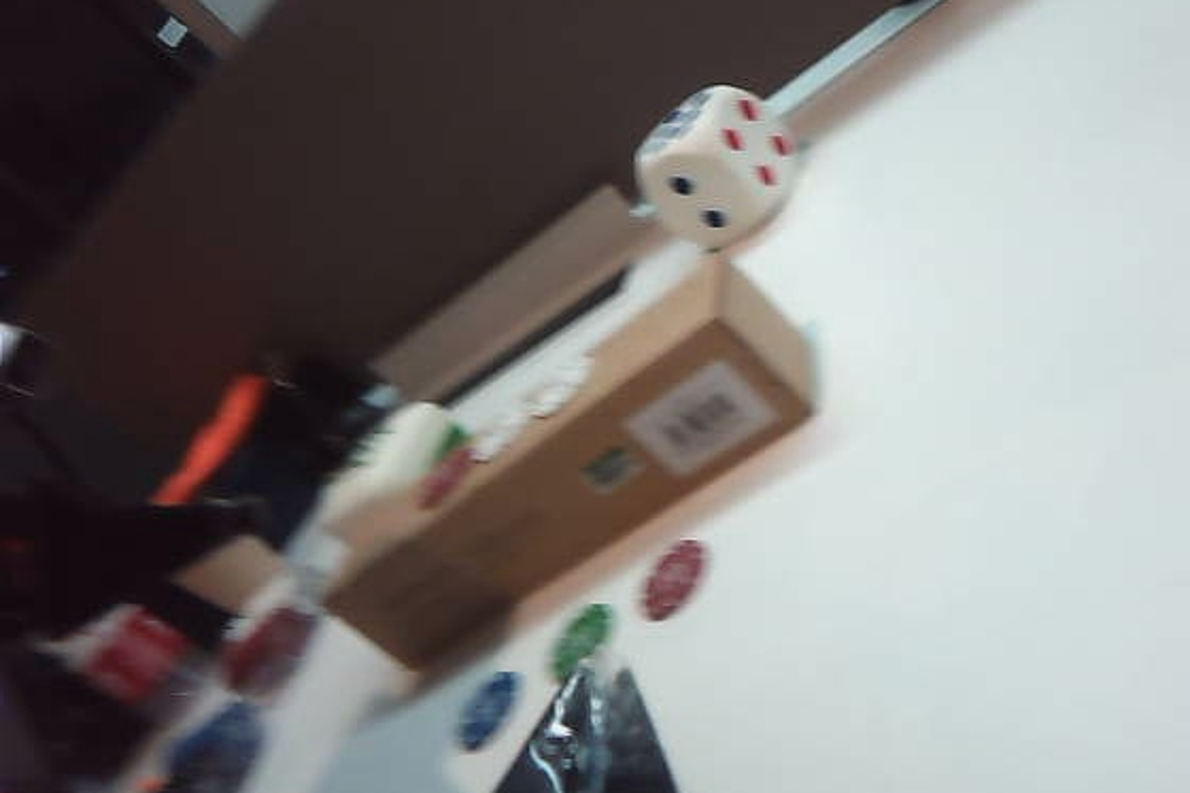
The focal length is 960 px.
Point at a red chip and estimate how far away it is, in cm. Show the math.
Location: (676, 572)
Endpoints: (654, 619), (693, 541)
Apparent size = sqrt((693 - 654)^2 + (619 - 541)^2) = 87 px
Actual size: about 3.7 cm
Distance from the camera = focal length * actual size / apparent size = 960 * 3.7 / 87 = 40.8 cm
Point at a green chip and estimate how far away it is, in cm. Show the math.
Location: (587, 632)
Endpoints: (553, 666), (610, 609)
Apparent size = sqrt((610 - 553)^2 + (666 - 609)^2) = 81 px
Actual size: about 3.6 cm
Distance from the camera = focal length * actual size / apparent size = 960 * 3.6 / 81 = 42.7 cm
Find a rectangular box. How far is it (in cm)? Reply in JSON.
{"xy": [706, 377], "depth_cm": 42.8}
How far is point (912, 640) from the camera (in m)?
0.299
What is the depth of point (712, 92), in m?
0.658
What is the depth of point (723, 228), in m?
0.658
